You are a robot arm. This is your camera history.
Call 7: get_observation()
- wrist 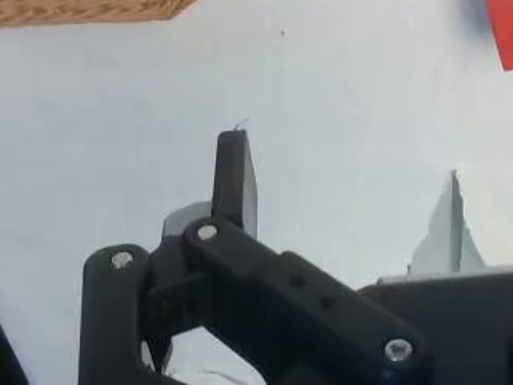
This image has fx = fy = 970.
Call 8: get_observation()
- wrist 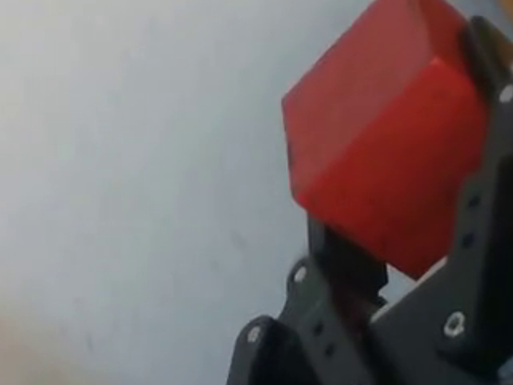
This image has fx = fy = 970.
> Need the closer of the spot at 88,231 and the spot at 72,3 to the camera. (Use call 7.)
The spot at 72,3.
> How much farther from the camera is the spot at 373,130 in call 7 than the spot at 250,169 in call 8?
25.5 centimeters.
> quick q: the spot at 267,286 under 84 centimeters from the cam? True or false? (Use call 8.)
True.
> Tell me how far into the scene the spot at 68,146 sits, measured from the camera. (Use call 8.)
41.5 centimeters.
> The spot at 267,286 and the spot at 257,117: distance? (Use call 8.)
9.0 centimeters.
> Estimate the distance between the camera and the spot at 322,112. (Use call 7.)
66.3 centimeters.
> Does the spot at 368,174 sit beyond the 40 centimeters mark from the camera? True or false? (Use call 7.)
True.
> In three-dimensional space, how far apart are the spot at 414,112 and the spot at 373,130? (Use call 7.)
3.1 centimeters.
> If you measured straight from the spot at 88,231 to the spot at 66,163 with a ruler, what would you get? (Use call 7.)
6.8 centimeters.
